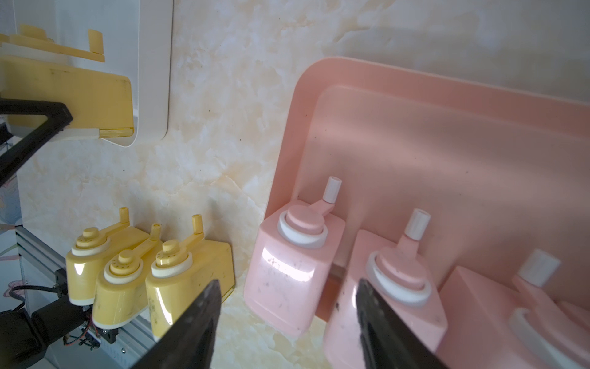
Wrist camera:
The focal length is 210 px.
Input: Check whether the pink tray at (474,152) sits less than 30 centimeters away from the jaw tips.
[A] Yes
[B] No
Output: [A] Yes
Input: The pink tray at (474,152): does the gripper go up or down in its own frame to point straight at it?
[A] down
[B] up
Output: [B] up
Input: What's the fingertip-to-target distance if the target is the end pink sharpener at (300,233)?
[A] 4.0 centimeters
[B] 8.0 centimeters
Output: [A] 4.0 centimeters
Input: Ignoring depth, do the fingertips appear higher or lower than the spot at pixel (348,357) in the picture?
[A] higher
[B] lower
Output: [A] higher
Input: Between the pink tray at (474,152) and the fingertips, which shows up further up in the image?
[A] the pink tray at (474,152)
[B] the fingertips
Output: [A] the pink tray at (474,152)
